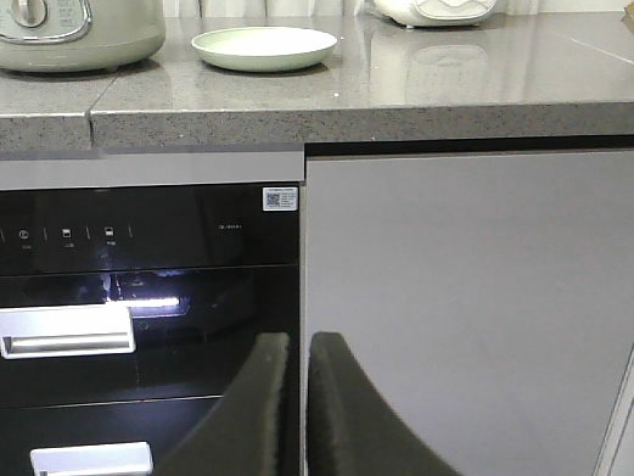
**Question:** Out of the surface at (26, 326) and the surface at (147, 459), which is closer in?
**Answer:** surface at (26, 326)

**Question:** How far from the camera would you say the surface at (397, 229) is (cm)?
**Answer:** 77

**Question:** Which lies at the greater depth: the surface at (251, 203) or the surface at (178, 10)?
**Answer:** surface at (178, 10)

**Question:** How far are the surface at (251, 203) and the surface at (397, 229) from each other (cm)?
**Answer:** 19

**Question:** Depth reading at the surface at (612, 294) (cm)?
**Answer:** 87

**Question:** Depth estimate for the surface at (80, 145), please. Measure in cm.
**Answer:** 63

